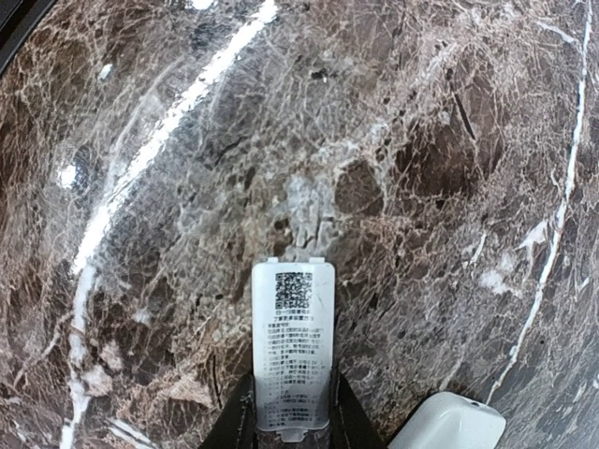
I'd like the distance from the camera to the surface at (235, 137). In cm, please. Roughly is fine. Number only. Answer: 9
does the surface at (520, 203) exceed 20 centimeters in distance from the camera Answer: no
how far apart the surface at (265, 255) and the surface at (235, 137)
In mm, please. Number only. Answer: 35
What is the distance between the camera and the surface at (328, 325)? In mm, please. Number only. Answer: 90
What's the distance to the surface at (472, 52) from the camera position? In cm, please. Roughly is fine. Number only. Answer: 10
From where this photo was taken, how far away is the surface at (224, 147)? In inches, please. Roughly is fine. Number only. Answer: 3
